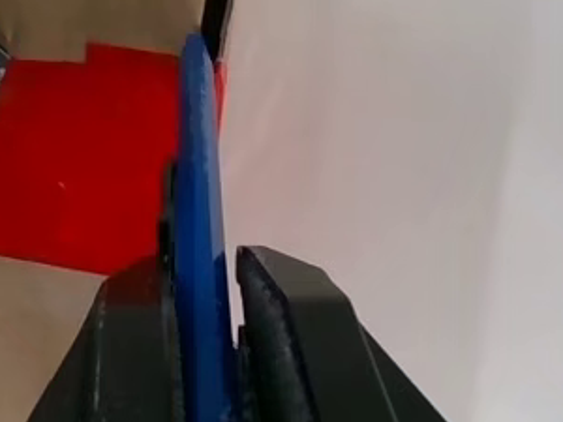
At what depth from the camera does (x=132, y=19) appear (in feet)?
0.503

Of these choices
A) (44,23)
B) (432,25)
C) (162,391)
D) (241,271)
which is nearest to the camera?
(162,391)

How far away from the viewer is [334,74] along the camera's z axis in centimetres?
22.4

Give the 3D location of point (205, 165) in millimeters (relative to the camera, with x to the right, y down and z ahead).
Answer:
(-11, -6, 101)

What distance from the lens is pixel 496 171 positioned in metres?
0.227

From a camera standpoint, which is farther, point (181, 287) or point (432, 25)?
point (432, 25)

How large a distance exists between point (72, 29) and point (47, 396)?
10.7 cm

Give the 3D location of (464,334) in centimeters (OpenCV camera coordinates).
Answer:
(5.3, 3.7, 23.1)

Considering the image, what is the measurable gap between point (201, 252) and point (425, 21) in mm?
157

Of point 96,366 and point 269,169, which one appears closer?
point 96,366

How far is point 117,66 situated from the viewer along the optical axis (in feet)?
0.505

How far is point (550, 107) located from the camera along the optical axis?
226 mm

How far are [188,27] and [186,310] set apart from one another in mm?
90

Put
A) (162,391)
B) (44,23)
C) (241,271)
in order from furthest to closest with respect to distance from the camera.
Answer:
1. (44,23)
2. (241,271)
3. (162,391)

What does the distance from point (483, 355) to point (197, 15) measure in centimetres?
13.8

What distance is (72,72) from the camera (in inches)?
6.07

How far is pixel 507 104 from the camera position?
225mm

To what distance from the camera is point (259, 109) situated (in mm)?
224

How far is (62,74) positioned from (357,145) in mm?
99

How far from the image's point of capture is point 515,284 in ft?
0.754

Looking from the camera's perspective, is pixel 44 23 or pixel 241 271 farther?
pixel 44 23

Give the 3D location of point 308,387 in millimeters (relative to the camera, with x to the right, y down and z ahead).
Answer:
(2, 16, 67)

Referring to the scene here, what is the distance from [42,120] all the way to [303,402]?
0.359ft
